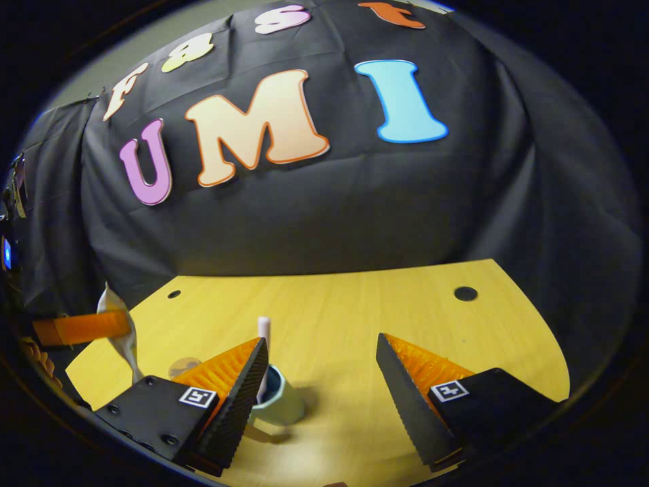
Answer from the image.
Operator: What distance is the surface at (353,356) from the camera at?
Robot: 11.9 inches
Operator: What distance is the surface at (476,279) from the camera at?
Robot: 16.0 inches
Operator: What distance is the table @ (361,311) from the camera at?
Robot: 16.2 inches
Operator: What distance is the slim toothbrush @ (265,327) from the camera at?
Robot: 7.8 inches
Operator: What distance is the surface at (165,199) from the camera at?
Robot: 20.3 inches
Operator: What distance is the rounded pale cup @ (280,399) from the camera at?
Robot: 6.3 inches
